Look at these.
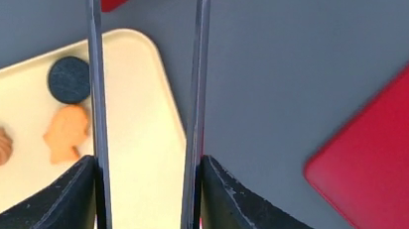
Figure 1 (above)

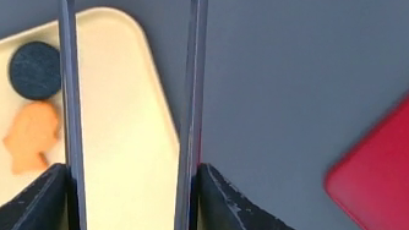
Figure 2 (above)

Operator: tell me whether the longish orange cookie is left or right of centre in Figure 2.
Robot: left
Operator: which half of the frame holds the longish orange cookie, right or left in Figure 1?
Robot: left
